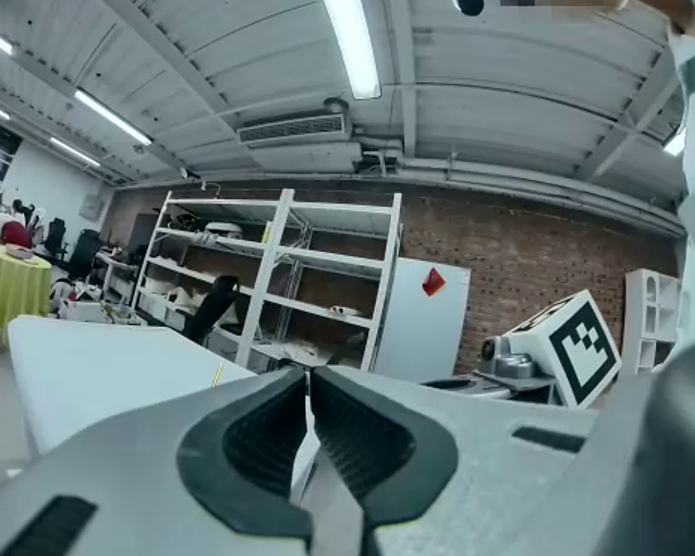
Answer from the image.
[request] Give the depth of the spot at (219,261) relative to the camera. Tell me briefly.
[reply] Somewhere near 286 cm.
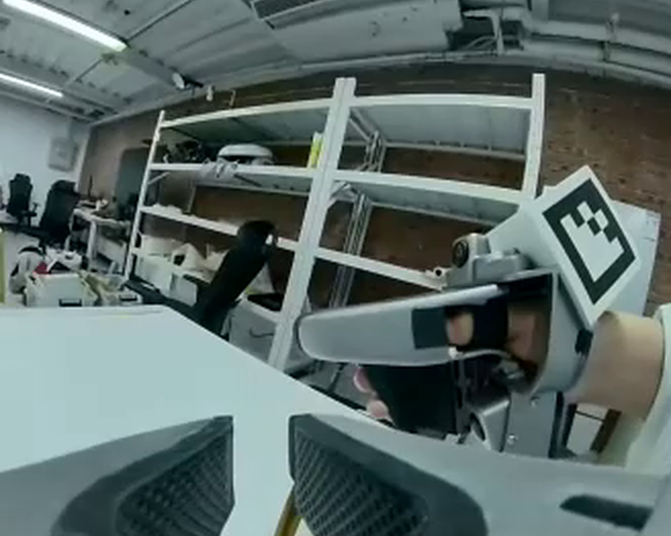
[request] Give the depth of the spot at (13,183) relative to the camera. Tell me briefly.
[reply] Somewhere near 376 cm.
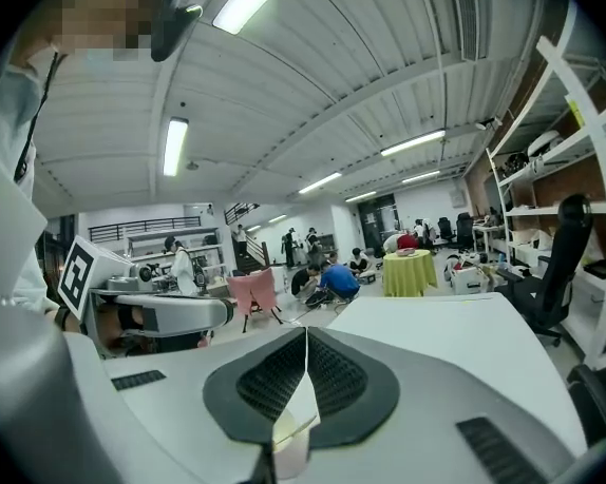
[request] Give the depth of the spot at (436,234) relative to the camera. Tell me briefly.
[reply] Somewhere near 467 cm.
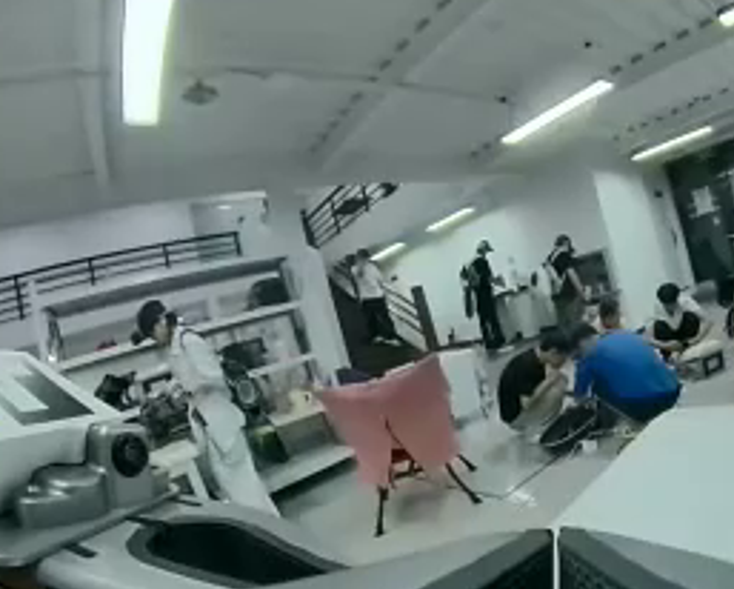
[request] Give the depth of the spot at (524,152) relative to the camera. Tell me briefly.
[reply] Somewhere near 448 cm.
